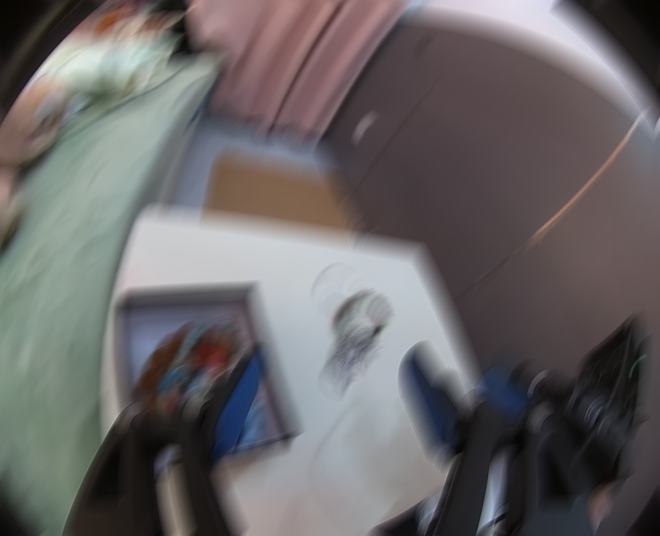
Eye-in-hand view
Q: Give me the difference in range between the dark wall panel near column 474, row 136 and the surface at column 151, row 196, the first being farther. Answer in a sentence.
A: That's about 31.5 centimeters.
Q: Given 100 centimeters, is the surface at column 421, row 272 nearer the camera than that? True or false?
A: True.
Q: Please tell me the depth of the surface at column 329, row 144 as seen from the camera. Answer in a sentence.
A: Its depth is about 144.8 centimeters.
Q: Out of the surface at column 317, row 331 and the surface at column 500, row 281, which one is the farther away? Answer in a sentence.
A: The surface at column 500, row 281 is farther.
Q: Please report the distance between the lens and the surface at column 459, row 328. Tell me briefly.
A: Depth: 70.0 centimeters.
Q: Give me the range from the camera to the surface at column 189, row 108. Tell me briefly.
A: Close to 49.7 centimeters.
